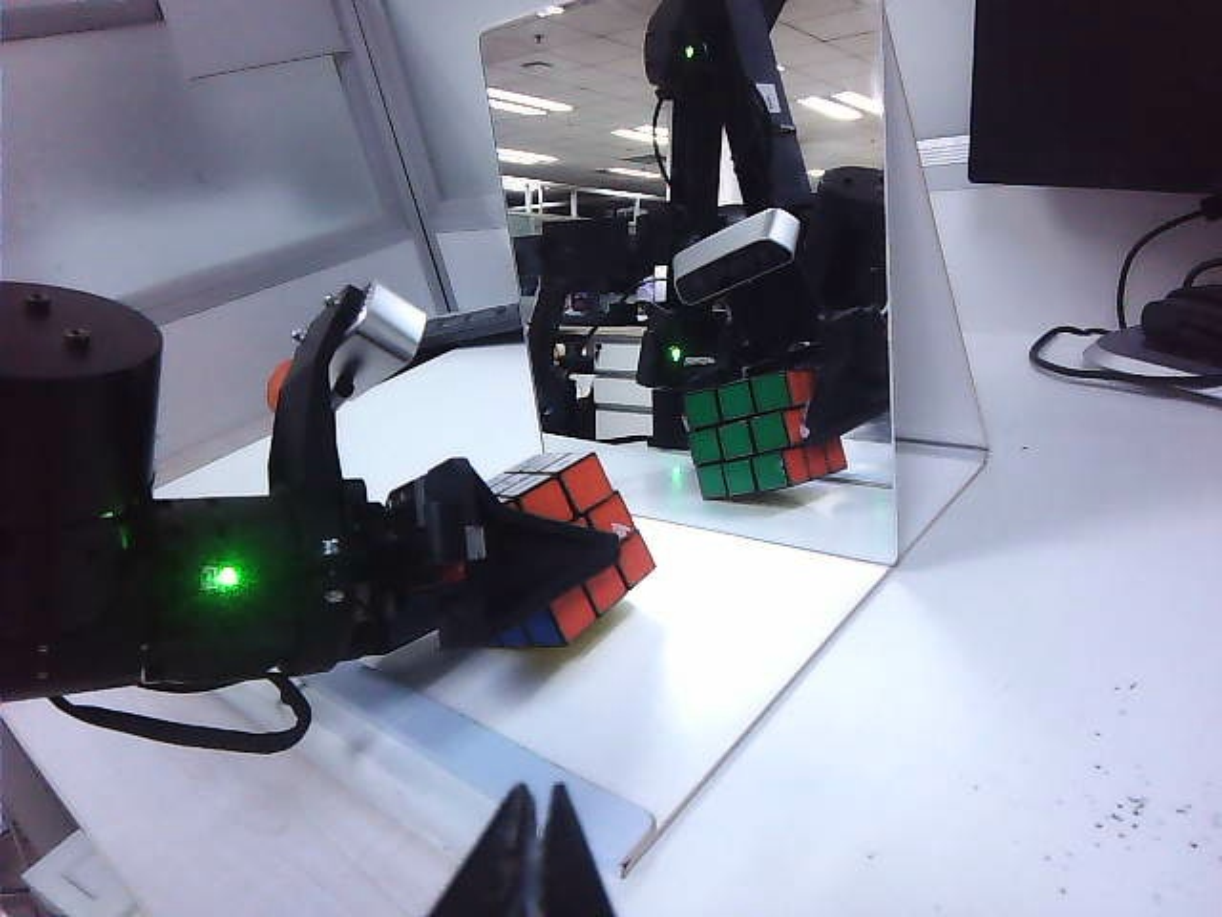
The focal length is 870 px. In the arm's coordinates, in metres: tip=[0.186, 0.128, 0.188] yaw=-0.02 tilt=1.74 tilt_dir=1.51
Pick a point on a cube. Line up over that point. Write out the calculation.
Cube: at (590, 482)
Going straight down, the gripper lands: below the picture
Gap right in the picture ≈ -0.020 m
Gap up in the picture ≈ 0.234 m
Picture right, in the arm's axes = (cos(yaw), sin(yaw)) = (cos(-0.02), sin(-0.02)) = (1.000, -0.020)
Picture up, in the arm's axes = (-sin(yaw), cos(yaw)) = (0.020, 1.000)
Move = gap right · picture right + gap up · picture up = -0.020 · (1.000, -0.020) + 0.234 · (0.020, 1.000) = (-0.015, 0.234) m
Target = tip + move = (0.186, 0.128) + (-0.015, 0.234) = (0.171, 0.362) m
Length of the move = √((-0.015)² + 0.234²) = 0.234 m
Lined up already (within 0.02 m)? 0.234 ≥ 0.02, so no
